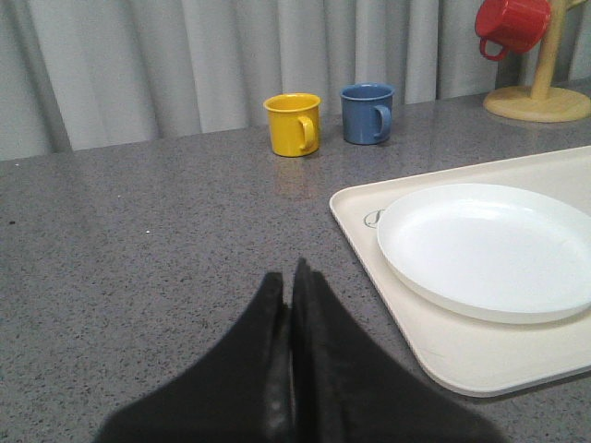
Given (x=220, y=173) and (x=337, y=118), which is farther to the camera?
(x=337, y=118)

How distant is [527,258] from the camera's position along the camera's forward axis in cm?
37.7

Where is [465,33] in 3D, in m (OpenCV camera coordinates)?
(0.274, -0.271, 0.739)

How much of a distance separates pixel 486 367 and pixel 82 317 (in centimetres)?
29.9

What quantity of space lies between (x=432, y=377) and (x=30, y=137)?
0.652 metres

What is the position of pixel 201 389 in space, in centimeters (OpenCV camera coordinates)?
(-1.4, 2.7, 6.6)

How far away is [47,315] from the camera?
36.7 cm

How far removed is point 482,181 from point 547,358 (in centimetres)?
24.8

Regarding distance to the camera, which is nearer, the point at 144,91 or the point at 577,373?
the point at 577,373

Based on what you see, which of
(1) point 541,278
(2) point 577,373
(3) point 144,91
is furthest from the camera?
(3) point 144,91

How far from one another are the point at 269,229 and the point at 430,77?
461 millimetres

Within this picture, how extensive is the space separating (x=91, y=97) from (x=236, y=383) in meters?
0.688

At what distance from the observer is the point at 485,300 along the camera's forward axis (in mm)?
338

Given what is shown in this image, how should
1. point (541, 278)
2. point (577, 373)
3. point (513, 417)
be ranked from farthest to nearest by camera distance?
1. point (541, 278)
2. point (577, 373)
3. point (513, 417)

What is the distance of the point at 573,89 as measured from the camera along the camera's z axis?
0.776 metres

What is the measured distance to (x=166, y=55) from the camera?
678 millimetres

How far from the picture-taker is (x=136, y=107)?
26.94 inches

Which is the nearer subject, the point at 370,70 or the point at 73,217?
the point at 73,217

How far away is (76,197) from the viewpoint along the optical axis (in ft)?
1.807

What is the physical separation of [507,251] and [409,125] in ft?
1.108

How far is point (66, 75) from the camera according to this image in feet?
2.114

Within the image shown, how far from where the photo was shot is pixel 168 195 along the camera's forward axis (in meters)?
0.540

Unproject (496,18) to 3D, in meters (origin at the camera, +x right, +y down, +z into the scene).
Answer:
(0.269, -0.245, 0.614)
